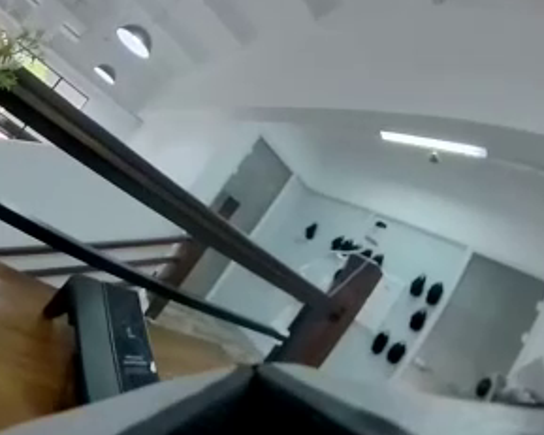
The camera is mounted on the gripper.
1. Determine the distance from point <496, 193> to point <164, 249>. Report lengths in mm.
That's roughly 4189 mm.
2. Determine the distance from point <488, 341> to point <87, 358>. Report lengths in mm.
That's roughly 4186 mm.
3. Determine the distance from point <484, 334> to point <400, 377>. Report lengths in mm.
That's roughly 1208 mm.
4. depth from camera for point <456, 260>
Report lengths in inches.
I'd say 140.0 in.
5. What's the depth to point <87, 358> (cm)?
I'd estimate 33.7 cm.
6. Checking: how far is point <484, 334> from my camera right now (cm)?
302.3 cm.
